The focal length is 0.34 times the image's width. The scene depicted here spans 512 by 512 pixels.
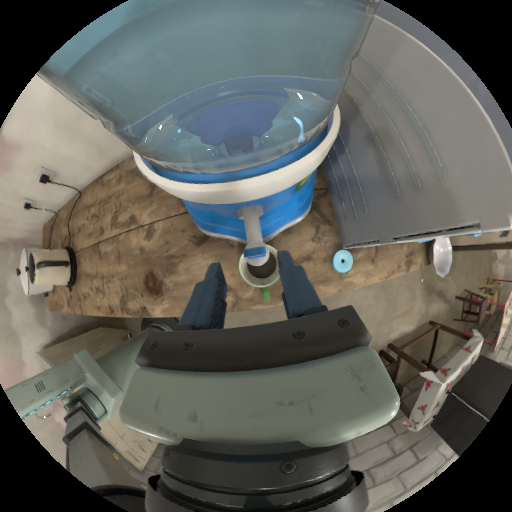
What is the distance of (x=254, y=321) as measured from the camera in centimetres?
117.7

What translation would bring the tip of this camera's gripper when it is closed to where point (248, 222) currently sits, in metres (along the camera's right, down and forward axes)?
(-0.006, -0.058, 0.077)

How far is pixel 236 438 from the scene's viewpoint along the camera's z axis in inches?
1.02

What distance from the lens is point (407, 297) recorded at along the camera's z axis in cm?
110.5

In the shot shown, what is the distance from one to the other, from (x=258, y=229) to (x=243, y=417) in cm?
21.5

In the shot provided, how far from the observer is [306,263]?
39.4cm

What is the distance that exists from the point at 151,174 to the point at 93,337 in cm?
180.7

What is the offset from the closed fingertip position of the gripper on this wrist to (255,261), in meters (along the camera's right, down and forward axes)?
(0.004, -0.006, 0.067)

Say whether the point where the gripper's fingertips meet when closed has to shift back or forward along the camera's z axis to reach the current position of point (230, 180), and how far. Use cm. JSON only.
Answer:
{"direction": "forward", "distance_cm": 2.8}

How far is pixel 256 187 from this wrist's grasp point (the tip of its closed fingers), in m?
0.077

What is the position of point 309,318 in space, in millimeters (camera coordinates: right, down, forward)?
(21, 24, 62)

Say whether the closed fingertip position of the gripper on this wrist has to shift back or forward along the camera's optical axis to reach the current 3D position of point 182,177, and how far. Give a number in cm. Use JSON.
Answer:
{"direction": "forward", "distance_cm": 3.1}

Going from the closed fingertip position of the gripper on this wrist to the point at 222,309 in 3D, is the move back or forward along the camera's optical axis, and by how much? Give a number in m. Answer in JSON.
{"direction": "back", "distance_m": 0.029}

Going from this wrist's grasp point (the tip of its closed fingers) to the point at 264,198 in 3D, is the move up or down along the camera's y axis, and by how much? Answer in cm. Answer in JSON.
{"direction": "up", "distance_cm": 8.5}

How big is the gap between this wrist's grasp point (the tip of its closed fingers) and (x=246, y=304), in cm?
26.9

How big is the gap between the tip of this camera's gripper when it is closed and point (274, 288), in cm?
25.7

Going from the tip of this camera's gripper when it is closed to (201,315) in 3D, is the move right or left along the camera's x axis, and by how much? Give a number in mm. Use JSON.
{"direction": "left", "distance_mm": 26}

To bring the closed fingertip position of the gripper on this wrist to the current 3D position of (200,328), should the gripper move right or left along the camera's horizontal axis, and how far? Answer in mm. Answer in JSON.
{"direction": "left", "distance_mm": 25}

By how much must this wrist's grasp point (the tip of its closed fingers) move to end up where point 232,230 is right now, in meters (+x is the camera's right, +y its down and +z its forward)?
(-0.044, -0.065, 0.198)

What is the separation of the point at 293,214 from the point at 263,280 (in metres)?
0.153
